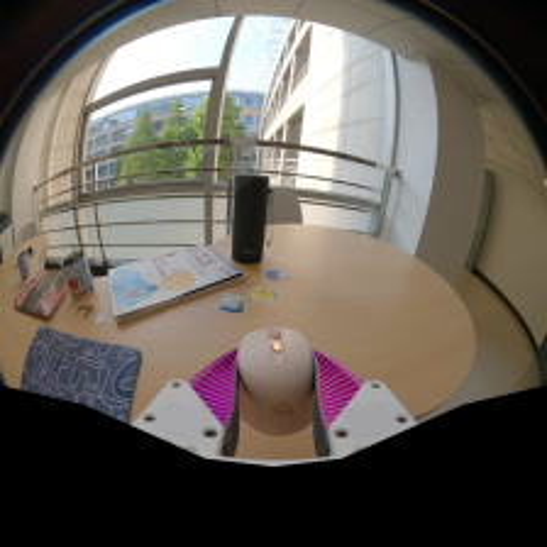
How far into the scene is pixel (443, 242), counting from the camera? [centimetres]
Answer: It's about 133 centimetres away.
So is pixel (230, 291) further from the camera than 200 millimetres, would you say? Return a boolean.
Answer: true
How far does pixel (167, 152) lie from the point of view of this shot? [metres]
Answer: 1.34 metres.
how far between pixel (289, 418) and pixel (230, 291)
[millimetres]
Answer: ~329 millimetres
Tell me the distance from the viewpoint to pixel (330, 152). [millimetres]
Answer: Estimated at 1432 millimetres.
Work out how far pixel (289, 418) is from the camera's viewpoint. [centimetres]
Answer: 11 centimetres, roughly.
